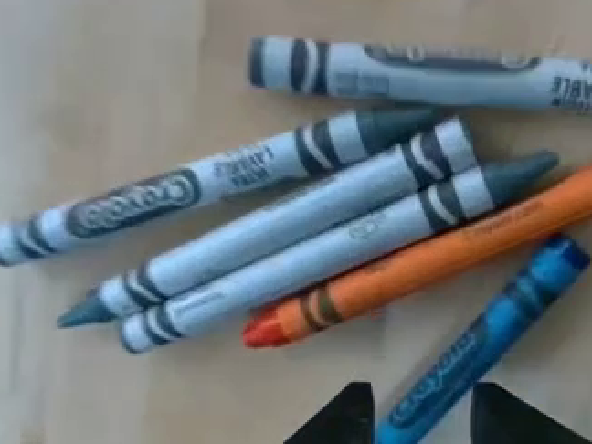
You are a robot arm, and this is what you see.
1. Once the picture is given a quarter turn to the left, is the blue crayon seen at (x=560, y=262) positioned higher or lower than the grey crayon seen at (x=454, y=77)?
higher
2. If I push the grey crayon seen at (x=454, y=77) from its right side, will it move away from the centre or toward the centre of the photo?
toward the centre
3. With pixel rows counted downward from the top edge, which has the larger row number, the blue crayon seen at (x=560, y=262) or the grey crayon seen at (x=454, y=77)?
the blue crayon
